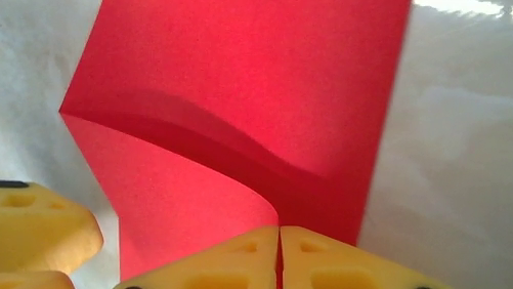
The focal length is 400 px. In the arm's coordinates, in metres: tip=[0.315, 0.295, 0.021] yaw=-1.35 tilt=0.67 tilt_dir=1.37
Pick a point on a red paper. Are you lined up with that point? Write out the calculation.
Red paper: pixel (241, 56)
Spot straight below the gripper: (306, 225)
Error right in the image ≈ -0.018 m
Error up in the image ≈ 0.042 m
Image right, in the arm's axes = (cos(yaw), sin(yaw)) = (cos(-1.35), sin(-1.35)) = (0.219, -0.976)
Image up, in the arm's axes = (-sin(yaw), cos(yaw)) = (0.976, 0.219)
Move = error right × image right + error up × image up = -0.018 × (0.219, -0.976) + 0.042 × (0.976, 0.219) = (0.037, 0.027) m
Goal = tip + move = (0.315, 0.295) + (0.037, 0.027) = (0.352, 0.322) m
Distance to move = √(0.037² + 0.027²) = 0.046 m
Lined up (within 0.02 m)? 0.046 ≥ 0.02, so no
